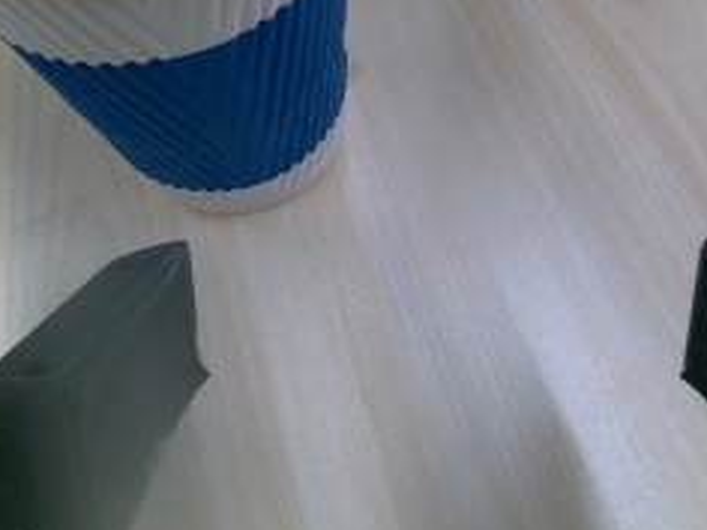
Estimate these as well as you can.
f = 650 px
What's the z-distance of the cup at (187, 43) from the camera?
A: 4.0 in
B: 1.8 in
A
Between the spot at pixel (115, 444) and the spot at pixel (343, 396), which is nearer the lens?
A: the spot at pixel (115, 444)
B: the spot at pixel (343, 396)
A
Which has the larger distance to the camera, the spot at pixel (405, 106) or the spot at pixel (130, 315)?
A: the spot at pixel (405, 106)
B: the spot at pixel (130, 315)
A
